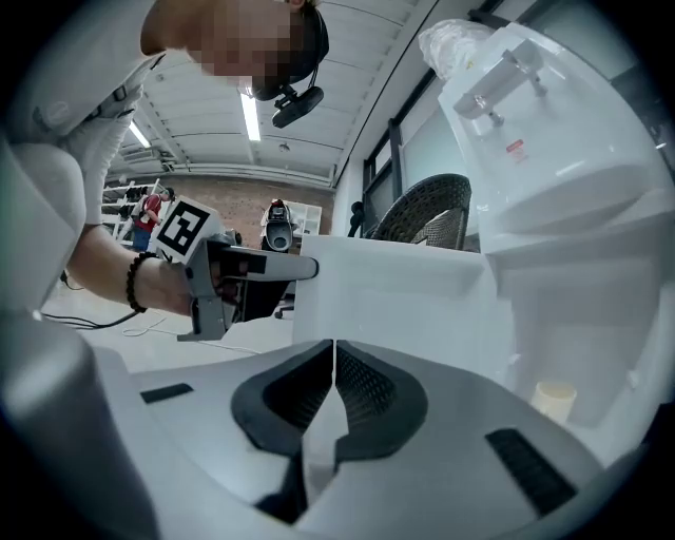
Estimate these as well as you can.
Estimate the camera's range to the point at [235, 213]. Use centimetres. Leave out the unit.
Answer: 300.9
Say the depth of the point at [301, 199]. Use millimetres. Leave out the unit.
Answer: 3391
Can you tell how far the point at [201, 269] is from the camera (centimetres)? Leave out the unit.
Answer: 13.3
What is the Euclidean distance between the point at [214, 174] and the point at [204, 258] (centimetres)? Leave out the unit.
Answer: 428.4
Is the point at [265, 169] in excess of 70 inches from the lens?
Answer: yes
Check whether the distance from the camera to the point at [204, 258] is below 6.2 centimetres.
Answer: no
